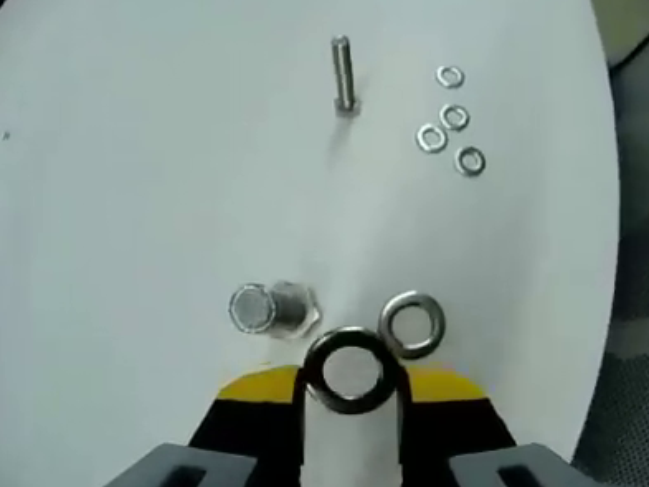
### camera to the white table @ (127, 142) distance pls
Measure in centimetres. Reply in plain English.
The depth is 23.2 centimeters.

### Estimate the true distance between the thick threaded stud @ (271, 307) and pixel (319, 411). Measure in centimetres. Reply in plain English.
Straight line: 8.6 centimeters.

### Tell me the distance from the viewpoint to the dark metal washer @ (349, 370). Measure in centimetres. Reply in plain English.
It's roughly 17.9 centimeters from the lens.

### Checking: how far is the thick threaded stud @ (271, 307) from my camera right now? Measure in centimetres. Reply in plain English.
12.7 centimeters, roughly.

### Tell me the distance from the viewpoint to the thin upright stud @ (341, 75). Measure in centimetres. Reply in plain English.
About 17.5 centimeters from the camera.

